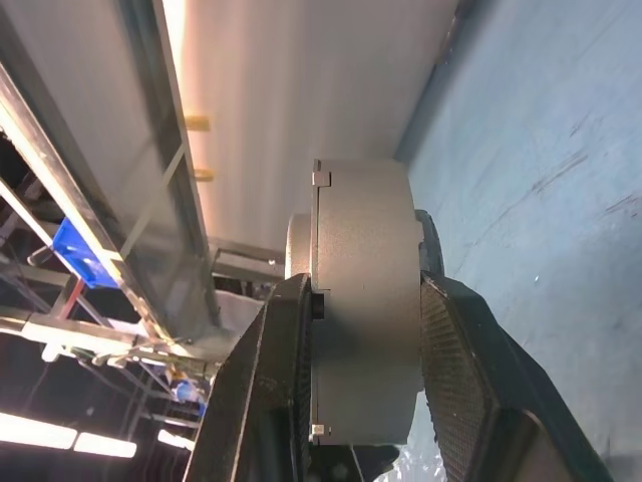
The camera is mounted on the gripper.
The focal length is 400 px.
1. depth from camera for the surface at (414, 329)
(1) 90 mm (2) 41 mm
1
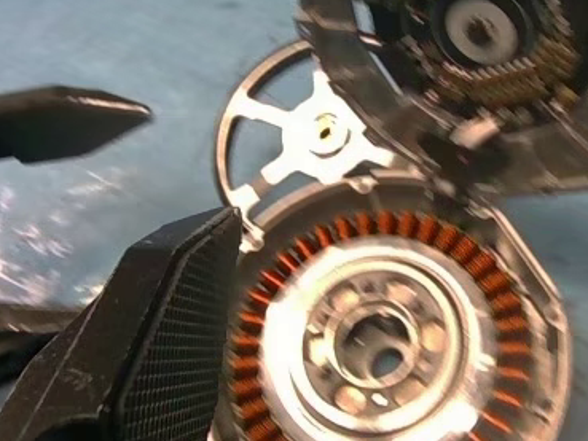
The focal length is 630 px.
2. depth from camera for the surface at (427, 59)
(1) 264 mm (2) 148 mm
2
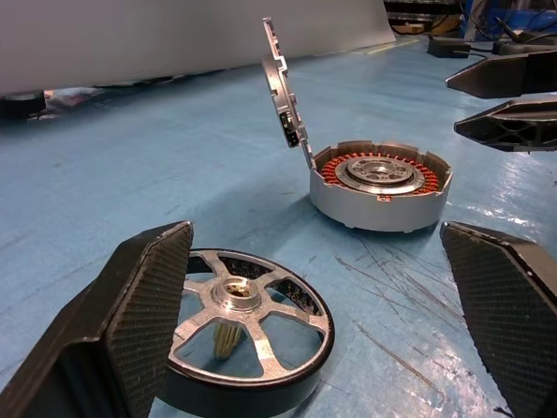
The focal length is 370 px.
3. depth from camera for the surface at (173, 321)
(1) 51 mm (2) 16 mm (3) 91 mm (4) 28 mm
3
